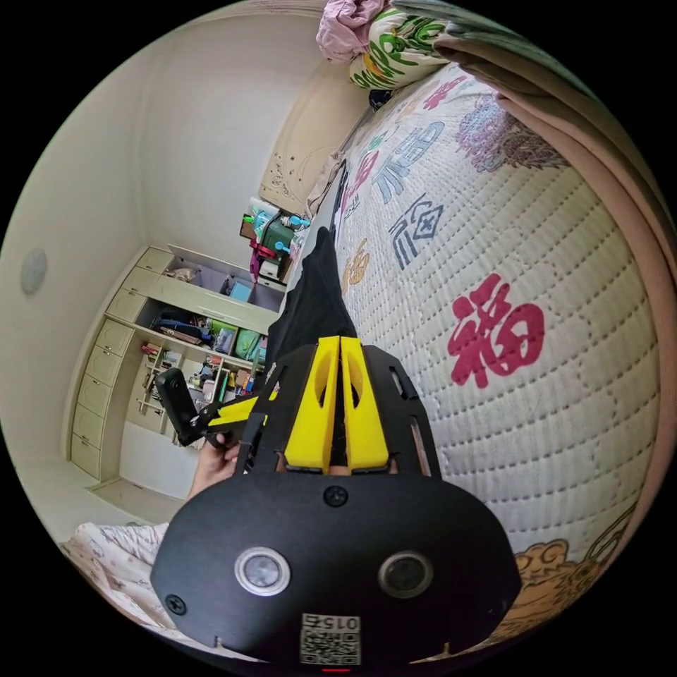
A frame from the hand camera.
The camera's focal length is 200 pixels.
- What distance is the spot at (457, 343) from the camera at, in m?
- ~0.13 metres
- Tell me which of the spot at (232, 339) and the spot at (223, 197) is more distant from the lens.
- the spot at (232, 339)
- I need to know: is the spot at (217, 260) nearer the camera than the spot at (355, 323) is? Return a boolean.
- false
- From the camera, how far is the spot at (159, 412), in m?
- ~2.21 metres
- What is the depth value of the spot at (395, 256), in m?
- ~0.23 metres
- distance from the spot at (395, 256) to the spot at (457, 343), in m?
- ~0.15 metres
- what is distance between the spot at (159, 412) and the spot at (355, 323)
Answer in m.
- ~3.44 metres
